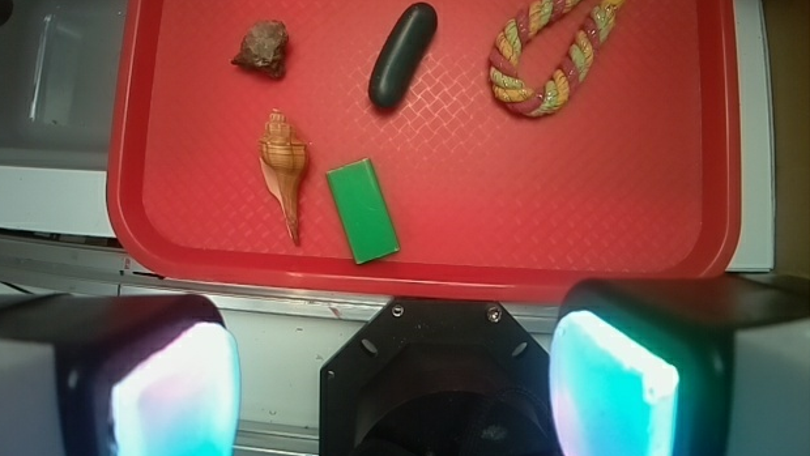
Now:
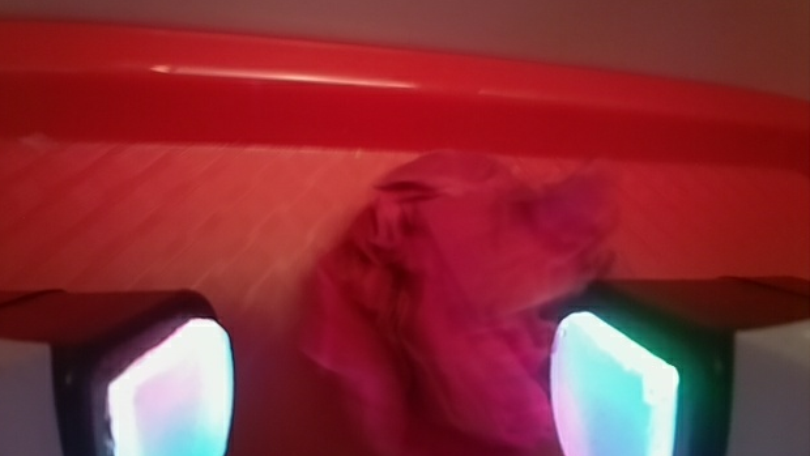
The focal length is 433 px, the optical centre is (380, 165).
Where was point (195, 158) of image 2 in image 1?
out of view
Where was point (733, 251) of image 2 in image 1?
out of view
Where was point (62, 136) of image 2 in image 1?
out of view
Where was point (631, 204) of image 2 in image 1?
out of view
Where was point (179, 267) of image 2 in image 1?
out of view
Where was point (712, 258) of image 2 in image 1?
out of view
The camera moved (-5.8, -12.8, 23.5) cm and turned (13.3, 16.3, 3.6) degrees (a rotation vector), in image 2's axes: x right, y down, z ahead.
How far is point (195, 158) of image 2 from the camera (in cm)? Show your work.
Same point in image 1: out of view, so can't triangulate
Depth by eye ≈ 10.0 cm
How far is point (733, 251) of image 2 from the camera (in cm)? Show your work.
Same point in image 1: out of view, so can't triangulate
Depth by eye ≈ 13.0 cm
